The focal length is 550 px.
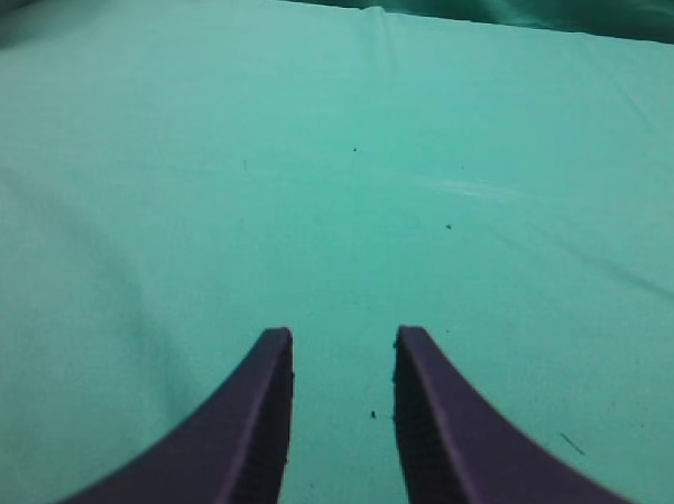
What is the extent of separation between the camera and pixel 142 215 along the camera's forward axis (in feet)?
1.126

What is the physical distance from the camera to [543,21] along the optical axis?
2.108ft

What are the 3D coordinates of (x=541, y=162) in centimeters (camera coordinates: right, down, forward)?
(15.6, -6.8, 42.0)

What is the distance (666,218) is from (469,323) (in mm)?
186

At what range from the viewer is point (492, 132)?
0.447 metres

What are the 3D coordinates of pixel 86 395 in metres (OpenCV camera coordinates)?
(-0.112, 0.064, 0.252)

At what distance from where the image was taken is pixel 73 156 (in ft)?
1.250

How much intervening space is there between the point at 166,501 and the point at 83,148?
1.241 ft

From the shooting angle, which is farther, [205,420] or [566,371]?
[566,371]

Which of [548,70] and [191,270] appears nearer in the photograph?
[191,270]

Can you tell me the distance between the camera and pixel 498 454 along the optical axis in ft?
0.244

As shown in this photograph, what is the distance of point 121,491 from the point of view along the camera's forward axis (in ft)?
0.209

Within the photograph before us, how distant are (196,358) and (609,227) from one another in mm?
276

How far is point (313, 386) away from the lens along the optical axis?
0.860 feet

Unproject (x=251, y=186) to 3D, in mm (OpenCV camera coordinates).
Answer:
(-57, -44, 370)

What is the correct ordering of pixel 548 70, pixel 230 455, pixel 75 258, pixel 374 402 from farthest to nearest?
pixel 548 70
pixel 75 258
pixel 374 402
pixel 230 455

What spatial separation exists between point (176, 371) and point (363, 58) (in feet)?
1.227

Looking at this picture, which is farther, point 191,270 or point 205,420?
point 191,270

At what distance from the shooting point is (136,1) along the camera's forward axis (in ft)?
1.883

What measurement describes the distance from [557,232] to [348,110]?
19.5cm

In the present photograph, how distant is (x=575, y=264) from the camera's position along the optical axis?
0.338 meters

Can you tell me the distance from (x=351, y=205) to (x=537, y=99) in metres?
0.245

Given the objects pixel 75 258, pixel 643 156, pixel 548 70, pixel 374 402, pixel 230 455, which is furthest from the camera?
pixel 548 70
